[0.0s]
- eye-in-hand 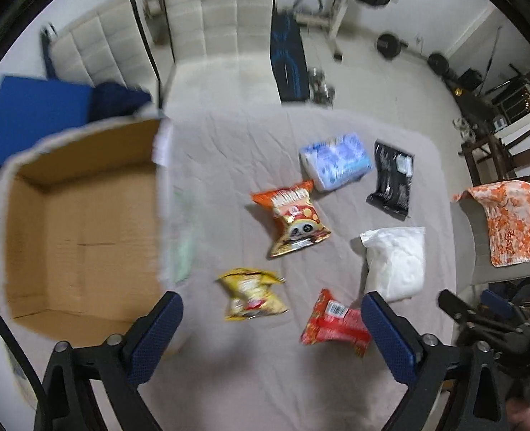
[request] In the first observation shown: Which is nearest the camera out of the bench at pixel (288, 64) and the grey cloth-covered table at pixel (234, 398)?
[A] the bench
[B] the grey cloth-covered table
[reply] B
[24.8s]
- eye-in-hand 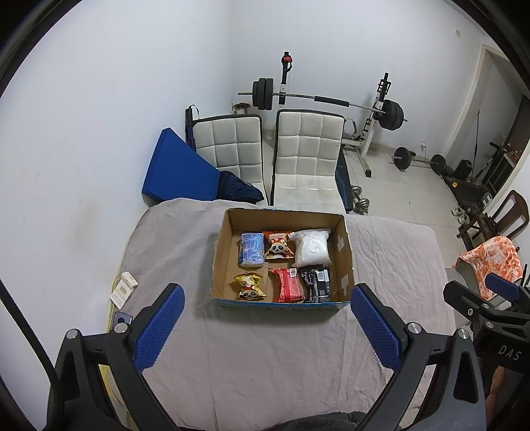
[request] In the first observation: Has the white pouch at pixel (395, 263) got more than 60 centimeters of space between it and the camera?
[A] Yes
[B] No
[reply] B
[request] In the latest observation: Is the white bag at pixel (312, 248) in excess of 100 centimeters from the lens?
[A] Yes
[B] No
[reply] B
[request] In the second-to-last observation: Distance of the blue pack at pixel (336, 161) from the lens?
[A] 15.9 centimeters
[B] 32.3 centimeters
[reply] B
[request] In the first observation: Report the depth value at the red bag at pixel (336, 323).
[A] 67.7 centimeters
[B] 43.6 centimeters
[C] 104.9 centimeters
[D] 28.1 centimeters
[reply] D
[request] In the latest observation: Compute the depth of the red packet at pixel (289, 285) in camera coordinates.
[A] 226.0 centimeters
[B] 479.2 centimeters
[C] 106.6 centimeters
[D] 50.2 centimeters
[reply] D
